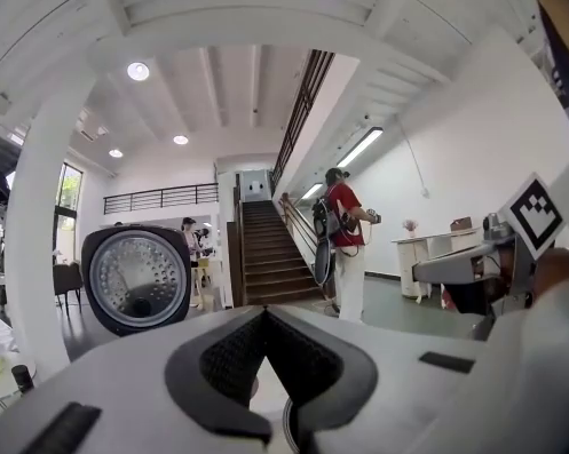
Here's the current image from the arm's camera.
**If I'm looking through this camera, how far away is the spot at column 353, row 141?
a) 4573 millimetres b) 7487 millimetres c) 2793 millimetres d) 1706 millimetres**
c

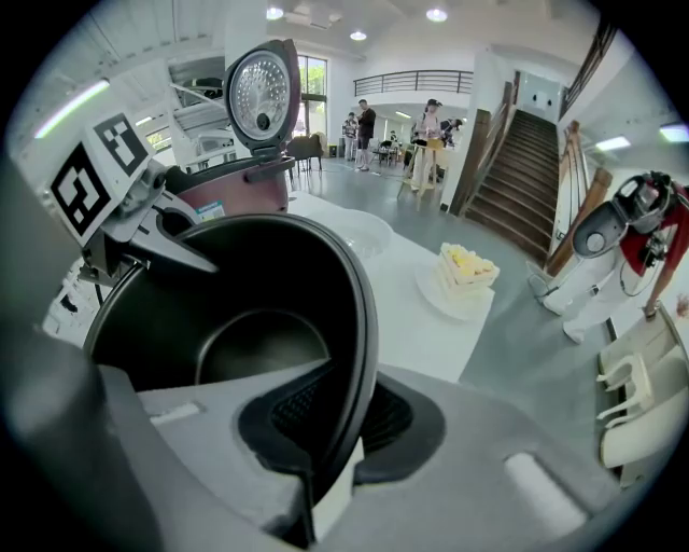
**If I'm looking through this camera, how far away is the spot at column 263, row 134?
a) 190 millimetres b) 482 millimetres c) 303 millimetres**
c

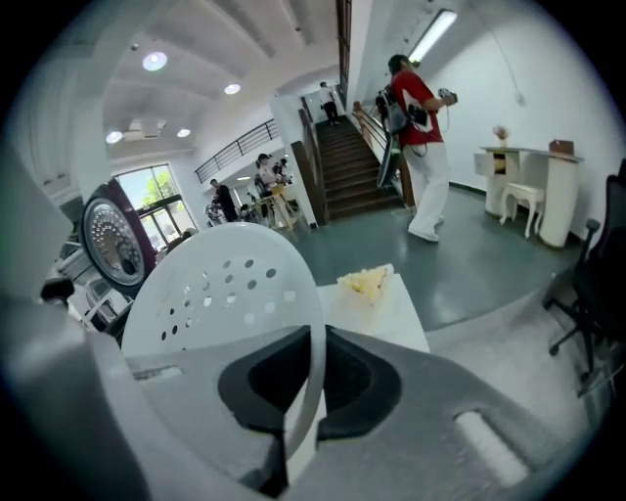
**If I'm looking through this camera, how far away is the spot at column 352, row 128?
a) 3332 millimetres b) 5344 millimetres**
a

